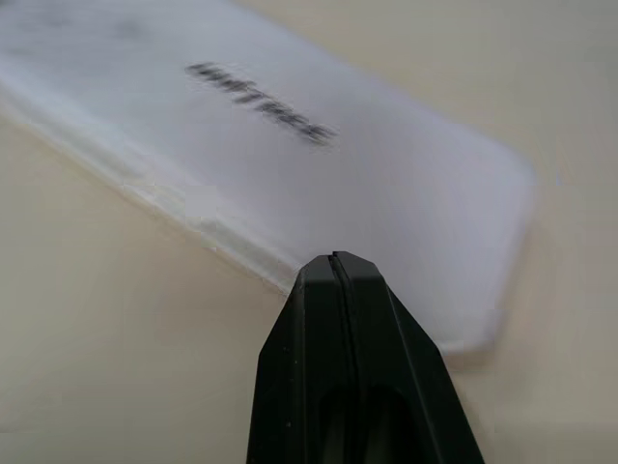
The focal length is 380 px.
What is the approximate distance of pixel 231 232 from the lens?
4.01 inches

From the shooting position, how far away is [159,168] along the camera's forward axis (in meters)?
0.11

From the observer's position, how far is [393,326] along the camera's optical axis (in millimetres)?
65

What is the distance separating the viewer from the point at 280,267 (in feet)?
0.32

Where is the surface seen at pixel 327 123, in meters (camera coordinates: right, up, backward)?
(0.007, 0.034, -0.118)

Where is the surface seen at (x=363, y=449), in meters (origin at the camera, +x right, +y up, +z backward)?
(0.010, -0.035, -0.060)

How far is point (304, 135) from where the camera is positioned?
0.374 feet

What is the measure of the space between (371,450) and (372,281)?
0.03 meters

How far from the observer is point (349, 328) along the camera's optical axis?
0.07 m

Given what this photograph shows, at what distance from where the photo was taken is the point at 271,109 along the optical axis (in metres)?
0.12

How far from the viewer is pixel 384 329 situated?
64mm

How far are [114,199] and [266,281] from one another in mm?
53

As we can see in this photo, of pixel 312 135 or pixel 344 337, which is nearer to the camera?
pixel 344 337

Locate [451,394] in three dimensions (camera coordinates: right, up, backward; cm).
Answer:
(2.3, -2.5, -5.8)

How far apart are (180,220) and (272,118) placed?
4.1cm

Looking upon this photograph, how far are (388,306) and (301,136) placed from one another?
6.4 centimetres

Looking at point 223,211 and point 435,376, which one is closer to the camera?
point 435,376

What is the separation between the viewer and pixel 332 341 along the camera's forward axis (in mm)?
62

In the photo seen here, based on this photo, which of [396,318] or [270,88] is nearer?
[396,318]
